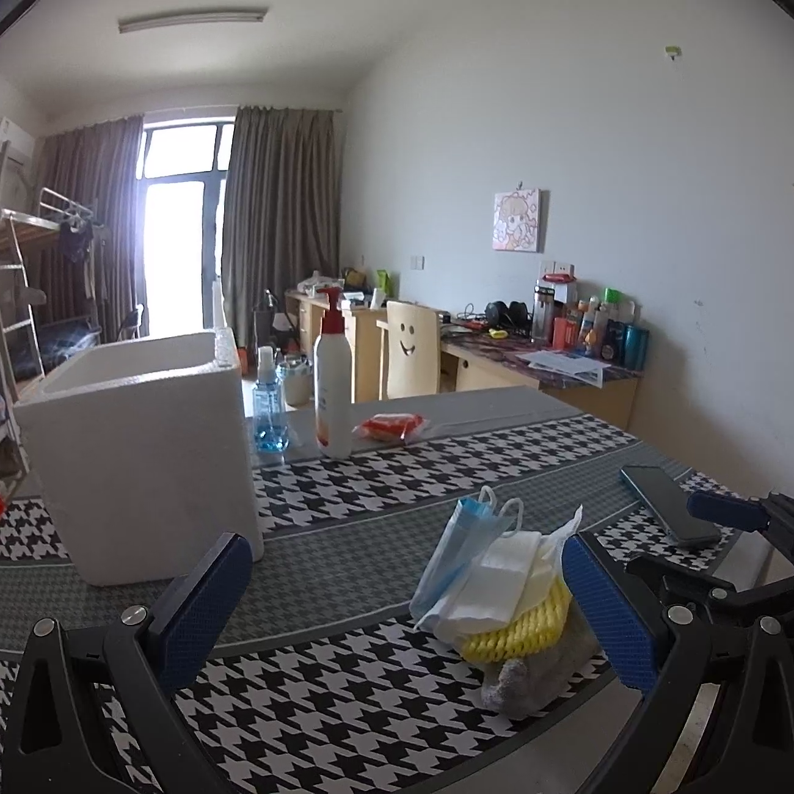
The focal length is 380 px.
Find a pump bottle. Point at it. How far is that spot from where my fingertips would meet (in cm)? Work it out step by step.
Where the fingertips would meet: pixel (405, 523), depth ≈ 13.1 cm
Pump bottle: pixel (333, 391), depth ≈ 40.7 cm
Ahead = object depth - fingertip depth = 40.7 - 13.1 = 27.6 cm
Right of the fingertips ≈ -7.9 cm
Down from the fingertips ≈ -7.2 cm
Straight-line distance = sqrt(ahead^2 + right^2 + down^2) = sqrt(27.6^2 + (-7.9)^2 + (-7.2)^2) = 29.6 cm
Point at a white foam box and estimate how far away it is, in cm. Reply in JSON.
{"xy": [147, 452], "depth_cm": 19.7}
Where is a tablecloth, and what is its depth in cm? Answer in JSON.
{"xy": [342, 691], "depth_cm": 17.9}
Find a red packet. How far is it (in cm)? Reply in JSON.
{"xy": [391, 426], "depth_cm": 48.3}
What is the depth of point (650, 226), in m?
0.942
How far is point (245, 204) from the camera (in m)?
2.905
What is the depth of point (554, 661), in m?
0.174
